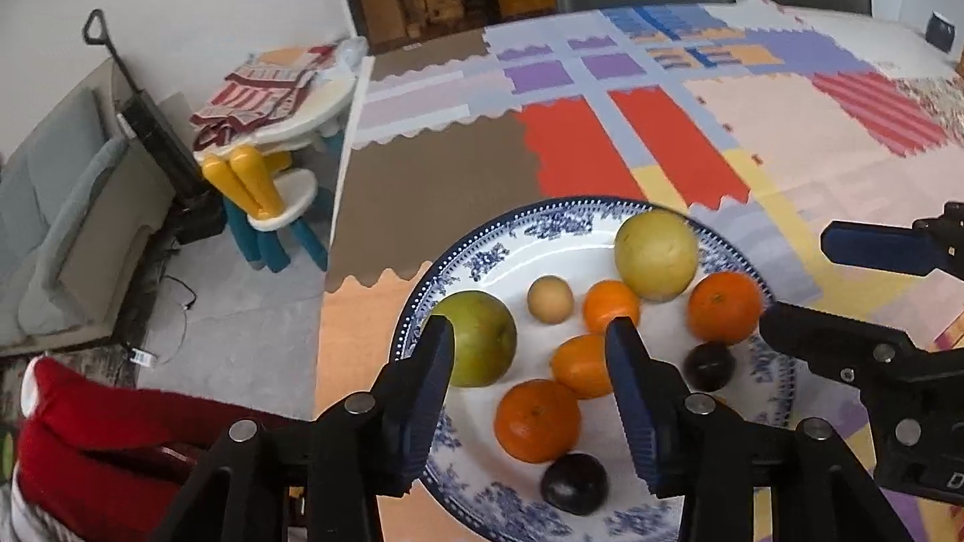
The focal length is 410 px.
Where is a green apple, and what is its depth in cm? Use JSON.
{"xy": [484, 324], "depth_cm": 18.2}
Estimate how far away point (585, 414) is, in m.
0.186
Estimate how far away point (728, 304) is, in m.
0.185
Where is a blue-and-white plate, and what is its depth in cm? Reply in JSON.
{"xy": [565, 237], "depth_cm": 26.0}
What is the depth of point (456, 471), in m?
0.163
